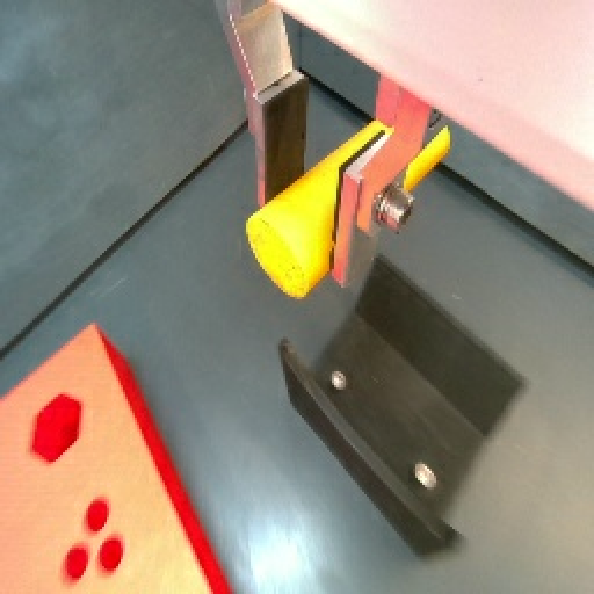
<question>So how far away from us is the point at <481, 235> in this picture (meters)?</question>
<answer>About 0.324 meters from the camera.</answer>
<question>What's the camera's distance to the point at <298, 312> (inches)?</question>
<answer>I'd estimate 12.3 inches.</answer>
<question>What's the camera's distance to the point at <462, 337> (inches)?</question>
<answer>About 9.9 inches from the camera.</answer>
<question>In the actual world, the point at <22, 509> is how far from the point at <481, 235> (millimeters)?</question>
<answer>Around 377 millimeters, point to point.</answer>
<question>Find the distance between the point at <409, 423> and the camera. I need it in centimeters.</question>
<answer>I'd estimate 25.9 centimeters.</answer>
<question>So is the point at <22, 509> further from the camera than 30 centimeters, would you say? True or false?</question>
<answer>False.</answer>
